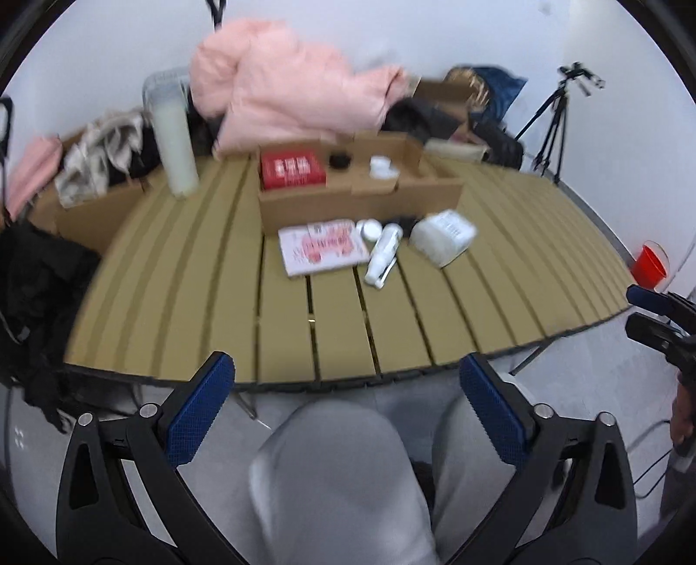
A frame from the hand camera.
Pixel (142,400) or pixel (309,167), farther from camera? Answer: Pixel (142,400).
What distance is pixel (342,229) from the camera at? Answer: ~35.0 cm.
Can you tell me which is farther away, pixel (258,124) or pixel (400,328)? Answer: Pixel (258,124).
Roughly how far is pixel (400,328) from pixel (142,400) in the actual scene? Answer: ~78.2 cm.
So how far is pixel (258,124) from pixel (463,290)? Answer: ~48.6 cm.
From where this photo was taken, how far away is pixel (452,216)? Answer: ~34.9 cm.
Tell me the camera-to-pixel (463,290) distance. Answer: ~32.0 cm.
